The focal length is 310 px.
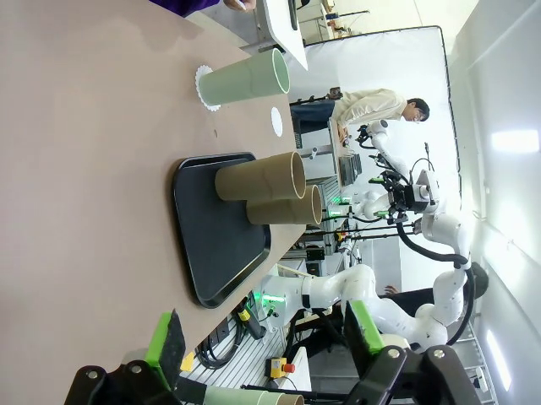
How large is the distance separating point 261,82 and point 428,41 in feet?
10.856

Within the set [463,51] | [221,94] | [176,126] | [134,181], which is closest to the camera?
[134,181]

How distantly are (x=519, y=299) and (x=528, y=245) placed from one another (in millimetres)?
614

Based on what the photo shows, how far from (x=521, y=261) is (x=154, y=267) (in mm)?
3479

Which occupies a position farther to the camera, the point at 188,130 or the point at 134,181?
the point at 188,130

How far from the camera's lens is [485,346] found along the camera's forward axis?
9.797 ft

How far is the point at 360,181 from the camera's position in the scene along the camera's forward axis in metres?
3.387

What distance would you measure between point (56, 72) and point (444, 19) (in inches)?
181.39

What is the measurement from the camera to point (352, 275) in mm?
994

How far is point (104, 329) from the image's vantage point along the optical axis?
12.16 inches

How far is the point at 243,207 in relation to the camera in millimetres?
676

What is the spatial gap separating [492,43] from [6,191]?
3.873m

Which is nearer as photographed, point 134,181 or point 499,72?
point 134,181

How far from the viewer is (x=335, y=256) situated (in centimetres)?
287.9

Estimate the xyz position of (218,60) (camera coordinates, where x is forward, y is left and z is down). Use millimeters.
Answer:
(628, 114, -327)

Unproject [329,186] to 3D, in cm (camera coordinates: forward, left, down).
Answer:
(290.7, -57.7, -18.3)

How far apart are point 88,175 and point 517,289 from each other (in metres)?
3.686

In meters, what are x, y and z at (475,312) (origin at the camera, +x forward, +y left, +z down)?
(3.494, -2.953, 1.531)

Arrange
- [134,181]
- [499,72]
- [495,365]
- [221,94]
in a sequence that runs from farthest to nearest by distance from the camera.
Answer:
[495,365]
[499,72]
[221,94]
[134,181]

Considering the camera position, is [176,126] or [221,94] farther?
[221,94]

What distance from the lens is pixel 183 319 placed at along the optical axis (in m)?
0.451

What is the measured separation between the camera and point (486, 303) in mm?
3187

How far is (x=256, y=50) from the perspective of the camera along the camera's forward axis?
138.7 centimetres
